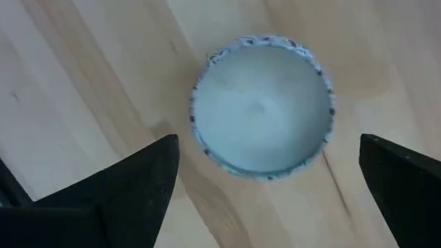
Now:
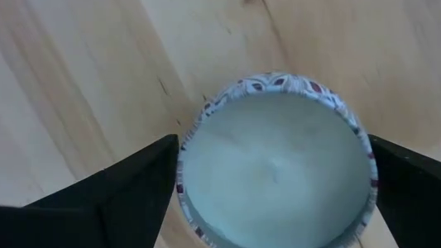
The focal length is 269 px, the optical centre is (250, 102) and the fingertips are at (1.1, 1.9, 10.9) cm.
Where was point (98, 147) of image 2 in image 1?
[115, 93]
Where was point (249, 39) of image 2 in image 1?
[243, 6]
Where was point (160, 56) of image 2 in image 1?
[170, 21]
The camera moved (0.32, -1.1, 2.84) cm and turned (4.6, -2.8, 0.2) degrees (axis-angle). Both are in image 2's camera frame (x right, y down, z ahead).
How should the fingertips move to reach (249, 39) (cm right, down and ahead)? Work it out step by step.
Match in image 1: (243, 6)
Lens distortion: small
With the camera's turn undone = (243, 6) rotated by (-4.6, 2.8, -0.2) degrees = (256, 30)
Shift in y = 30 - 39 = -9 px, too small to triangulate
Depth by eye ≈ 10.1 cm
Right of the camera = (x - centre x) · depth / focal length = (249 - 250) · 10.1 / 269 = 0.0 cm
Down from the camera = (y - centre y) · depth / focal length = (39 - 102) · 10.1 / 269 = -2.4 cm
Offset = (right, down, depth) - fingertips = (0.0, -2.4, 10.1) - (1.1, 1.9, 10.9) = (-1.1, -4.3, -0.8) cm
Is that point where the fingertips would close? no
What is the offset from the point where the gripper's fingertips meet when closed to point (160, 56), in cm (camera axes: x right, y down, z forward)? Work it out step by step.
Match in image 1: (170, 21)
Lens distortion: small
With the camera's turn undone = (170, 21) rotated by (-4.6, 2.8, -0.2) degrees = (185, 45)
Shift in x = 185 - 160 = 25 px
Pixels from centre = 185 - 250 = -65 px
Depth = (focal length · move right - pixels from centre · move ahead) / shift = (269 · 0.32 - (-65) · 2.84) / 25 = (86.08 - (-184.6)) / 25 = 270.68 / 25 = 10.8 cm
Right of the camera = (x - centre x) · depth / focal length = (160 - 250) · 10.8 / 269 = -3.6 cm
Down from the camera = (y - centre y) · depth / focal length = (56 - 102) · 10.8 / 269 = -1.8 cm
Offset = (right, down, depth) - fingertips = (-3.6, -1.8, 10.8) - (1.1, 1.9, 10.9) = (-4.7, -3.7, -0.1) cm
Is that point where the fingertips would close? no
